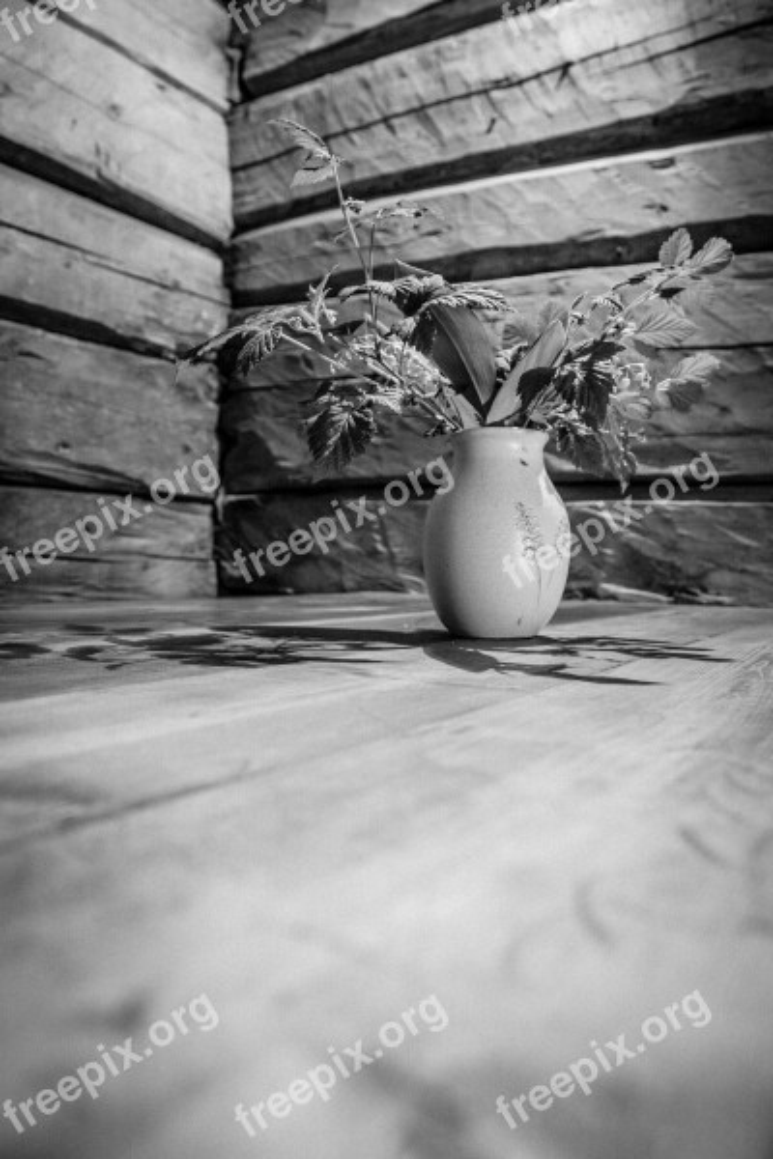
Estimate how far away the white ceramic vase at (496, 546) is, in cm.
91.9
